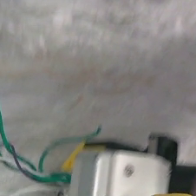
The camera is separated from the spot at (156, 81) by 16.8 inches.
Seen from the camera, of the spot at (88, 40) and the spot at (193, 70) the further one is the spot at (193, 70).
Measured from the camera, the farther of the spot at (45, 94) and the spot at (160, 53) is the spot at (160, 53).
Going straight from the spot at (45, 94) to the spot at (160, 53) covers 6.4 inches.
